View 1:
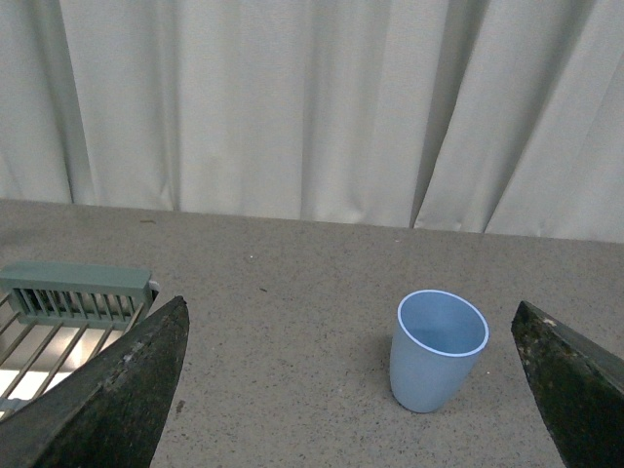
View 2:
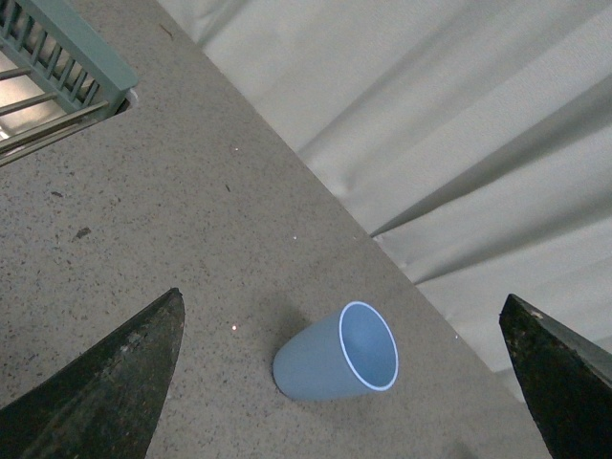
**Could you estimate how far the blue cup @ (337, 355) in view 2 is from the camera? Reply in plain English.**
Estimated at 308 mm.

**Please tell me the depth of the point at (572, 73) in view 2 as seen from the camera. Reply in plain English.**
Its depth is about 443 mm.

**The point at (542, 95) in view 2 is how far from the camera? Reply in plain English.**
It's roughly 463 mm from the lens.

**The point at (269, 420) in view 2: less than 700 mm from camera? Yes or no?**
Yes

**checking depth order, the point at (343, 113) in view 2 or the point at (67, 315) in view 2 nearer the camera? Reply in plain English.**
The point at (67, 315) in view 2 is closer to the camera.

